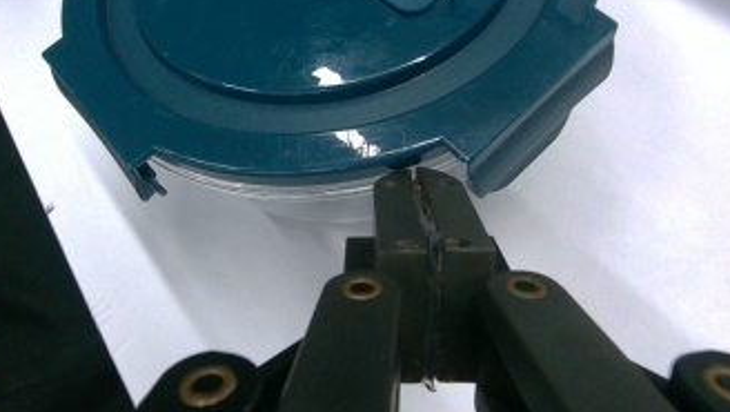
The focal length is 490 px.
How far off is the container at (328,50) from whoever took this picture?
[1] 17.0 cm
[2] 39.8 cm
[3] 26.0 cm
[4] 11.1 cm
[4]
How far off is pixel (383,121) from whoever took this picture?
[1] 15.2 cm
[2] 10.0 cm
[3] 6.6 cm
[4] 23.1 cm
[2]
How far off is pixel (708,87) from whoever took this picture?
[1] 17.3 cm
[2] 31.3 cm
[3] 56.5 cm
[1]
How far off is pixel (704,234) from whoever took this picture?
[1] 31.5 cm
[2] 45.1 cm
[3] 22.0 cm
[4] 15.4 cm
[4]
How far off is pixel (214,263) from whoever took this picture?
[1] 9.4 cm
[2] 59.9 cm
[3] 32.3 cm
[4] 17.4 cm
[4]
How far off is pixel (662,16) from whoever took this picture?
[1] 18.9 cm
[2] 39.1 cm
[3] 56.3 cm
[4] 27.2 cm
[1]
